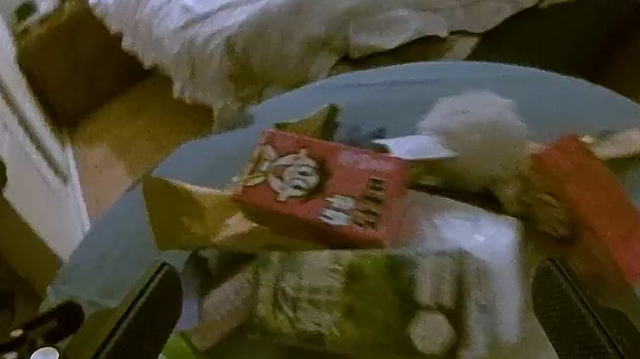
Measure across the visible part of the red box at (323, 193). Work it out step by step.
True span ≈ 8.8 cm
Endpoints: (242, 174), (400, 211)
Span in the image = √((400 − 242)² + (211 − 174)²) = 162 px
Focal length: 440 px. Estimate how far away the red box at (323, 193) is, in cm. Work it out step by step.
Depth = focal length × true span / span in the image = 440 × 8.8 / 162 = 23.9 cm
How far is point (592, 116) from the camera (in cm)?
30.9
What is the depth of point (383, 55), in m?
0.606
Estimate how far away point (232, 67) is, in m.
0.679
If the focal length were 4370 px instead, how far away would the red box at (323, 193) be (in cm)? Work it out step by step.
Depth = focal length × true span / span in the image = 4370 × 8.8 / 162 = 237.4 cm
